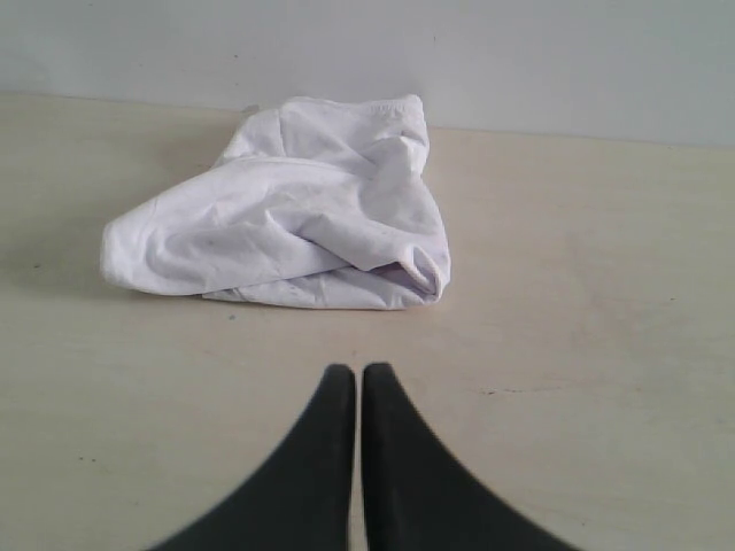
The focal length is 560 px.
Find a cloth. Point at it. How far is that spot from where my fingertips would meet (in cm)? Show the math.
Where the fingertips would meet: at (363, 403), depth: about 12.0 cm
Cloth: at (315, 212), depth: about 41.4 cm
Forward = object depth - fingertip depth = 41.4 - 12.0 = 29.4 cm
Right of the fingertips: about -3.7 cm
Down from the fingertips: about -6.2 cm
Distance = sqrt(forward^2 + right^2 + down^2) = sqrt(29.4^2 + (-3.7)^2 + (-6.2)^2) = 30.3 cm
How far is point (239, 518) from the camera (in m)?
0.065
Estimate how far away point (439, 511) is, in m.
0.067
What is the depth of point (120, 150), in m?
0.607
